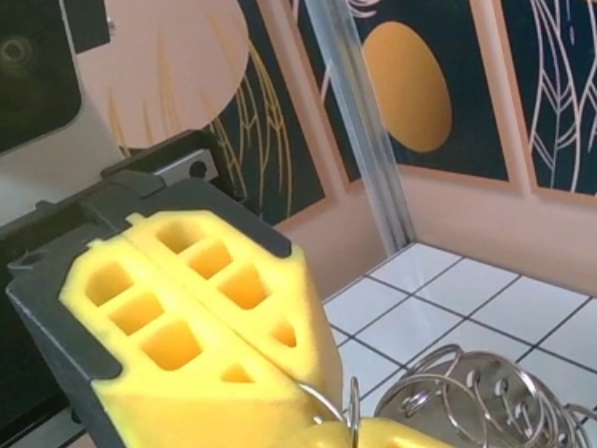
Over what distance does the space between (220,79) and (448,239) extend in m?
0.38

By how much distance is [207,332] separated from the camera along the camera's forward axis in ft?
0.40

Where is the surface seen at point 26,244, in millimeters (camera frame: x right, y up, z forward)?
(-63, -5, 151)

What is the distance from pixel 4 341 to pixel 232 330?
0.07 metres

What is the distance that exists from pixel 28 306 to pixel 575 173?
2.066ft

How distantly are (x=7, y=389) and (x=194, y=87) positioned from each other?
2.210 feet

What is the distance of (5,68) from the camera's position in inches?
5.27

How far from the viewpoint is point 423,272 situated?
2.771 feet

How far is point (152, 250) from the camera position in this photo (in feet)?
0.46

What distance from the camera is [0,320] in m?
0.15

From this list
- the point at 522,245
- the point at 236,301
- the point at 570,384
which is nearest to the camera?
the point at 236,301

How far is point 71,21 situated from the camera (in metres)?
0.15

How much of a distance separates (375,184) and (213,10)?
0.34 metres

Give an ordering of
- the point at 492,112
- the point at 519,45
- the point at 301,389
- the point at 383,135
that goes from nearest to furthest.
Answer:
the point at 301,389, the point at 519,45, the point at 492,112, the point at 383,135

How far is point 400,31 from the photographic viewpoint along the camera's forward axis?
2.548ft

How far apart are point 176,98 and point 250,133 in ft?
0.35

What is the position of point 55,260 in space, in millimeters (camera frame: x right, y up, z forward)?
(-52, -8, 140)

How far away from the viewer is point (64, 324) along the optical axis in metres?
0.12

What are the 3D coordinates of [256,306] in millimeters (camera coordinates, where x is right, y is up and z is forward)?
(-8, -16, 126)

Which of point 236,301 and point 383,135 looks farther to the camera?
point 383,135

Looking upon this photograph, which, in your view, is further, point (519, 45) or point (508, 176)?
point (508, 176)

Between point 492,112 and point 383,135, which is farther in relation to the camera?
point 383,135

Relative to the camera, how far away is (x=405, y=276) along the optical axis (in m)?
0.85
